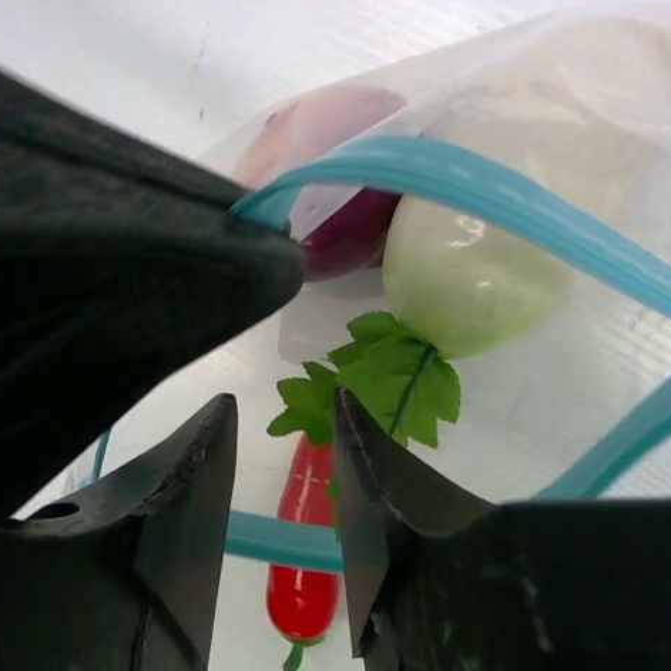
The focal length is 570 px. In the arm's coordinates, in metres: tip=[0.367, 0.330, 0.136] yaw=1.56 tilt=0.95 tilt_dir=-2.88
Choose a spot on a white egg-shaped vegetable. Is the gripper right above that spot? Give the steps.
White egg-shaped vegetable: pixel (466, 285)
Spot straight below the gripper: (283, 405)
Offset right in the image ~ 0.046 m
Offset up in the image ~ 0.031 m
Image right, in the arm's axes = (cos(yaw), sin(yaw)) = (cos(1.56), sin(1.56)) = (0.011, 1.000)
Image up, in the arm's axes = (-sin(yaw), cos(yaw)) = (-1.000, 0.011)
Move = offset right * image right + offset up * image up = 0.046 * (0.011, 1.000) + 0.031 * (-1.000, 0.011) = (-0.030, 0.046) m
New position = tip + move = (0.367, 0.330) + (-0.030, 0.046) = (0.337, 0.376) m
Length of the move = sqrt((-0.030)**2 + 0.046**2) = 0.055 m
Lined up (within 0.02 m)? 0.055 >= 0.02, so no
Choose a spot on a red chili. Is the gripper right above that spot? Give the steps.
Red chili: pixel (302, 599)
Spot straight below the gripper: (283, 405)
Offset right in the image ~ -0.028 m, after correcting for the viewing angle (in raw pixels, the point is right of the landing spot)
Offset up in the image ~ -0.089 m
Image right, in the arm's axes = (cos(yaw), sin(yaw)) = (cos(1.56), sin(1.56)) = (0.011, 1.000)
Image up, in the arm's axes = (-sin(yaw), cos(yaw)) = (-1.000, 0.011)
Move = offset right * image right + offset up * image up = -0.028 * (0.011, 1.000) + (-0.089) * (-1.000, 0.011) = (0.089, -0.029) m
New position = tip + move = (0.367, 0.330) + (0.089, -0.029) = (0.456, 0.301) m
Length of the move = sqrt(0.089**2 + (-0.029)**2) = 0.094 m
Lined up (within 0.02 m)? 0.094 >= 0.02, so no
